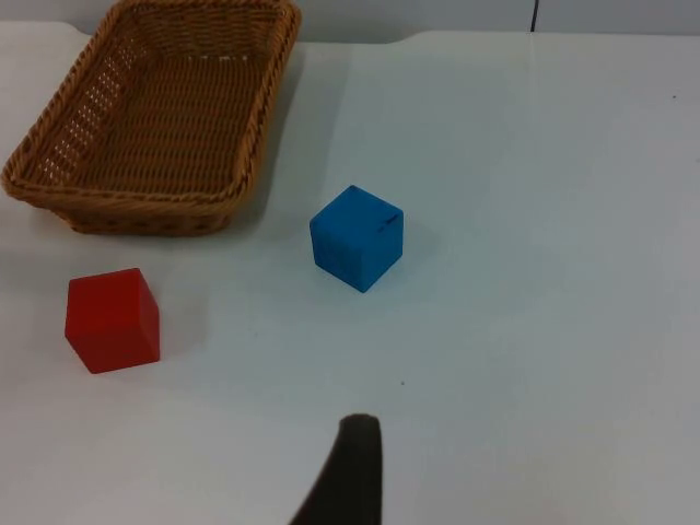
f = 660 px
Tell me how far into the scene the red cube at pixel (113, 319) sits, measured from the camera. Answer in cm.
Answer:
approximately 43.0 cm
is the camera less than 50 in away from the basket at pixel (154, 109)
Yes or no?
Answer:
yes
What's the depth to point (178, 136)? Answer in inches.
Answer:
approximately 24.2 in
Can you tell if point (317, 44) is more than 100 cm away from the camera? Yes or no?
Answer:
no
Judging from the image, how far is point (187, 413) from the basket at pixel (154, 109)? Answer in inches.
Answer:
approximately 13.1 in
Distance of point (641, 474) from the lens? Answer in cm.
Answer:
approximately 39.7 cm
